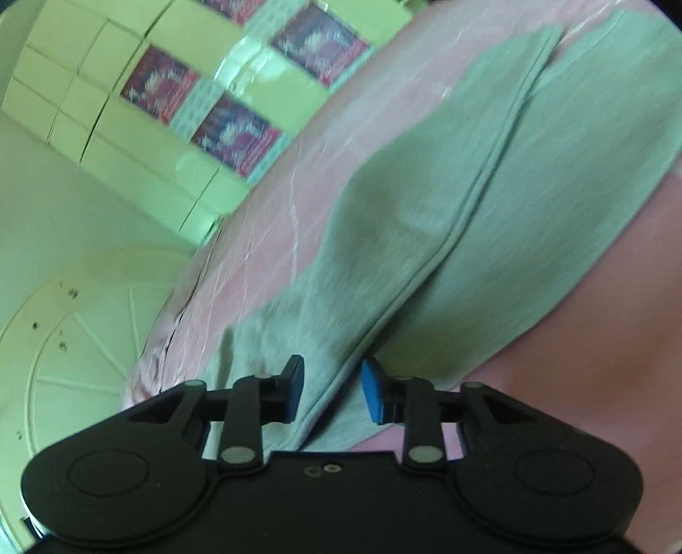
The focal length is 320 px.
Tell me how far into the scene the spot at pixel <131, 388> sits, measured from the camera. Report lengths in metres. Round it. Just the number.

0.8

farther from camera: the spot at pixel <357, 159> than the spot at pixel <226, 195>? Answer yes or no.

no

What distance is the spot at pixel <174, 281> from the camera at? Report lengths in metres. Round it. Just the number.

1.7

depth of the spot at pixel <183, 232>
Report lengths in metres. Round it. Just the number.

2.0

hey which is further back, the spot at pixel <190, 187> or the spot at pixel <144, 363>

spot at pixel <190, 187>

How far is it from the spot at pixel <226, 195> over to the spot at pixel <144, 363>? Report lengths in metres. Round it. Just the number.

1.3

I want to know how far the spot at pixel <190, 187> is from the spot at pixel <131, 388>. Report lengths in metres. Round it. Just the number.

1.4

What distance separates the spot at pixel <183, 232> from the spot at pixel <357, 159>? Report lengths in metres. Round it. Just the number.

1.9

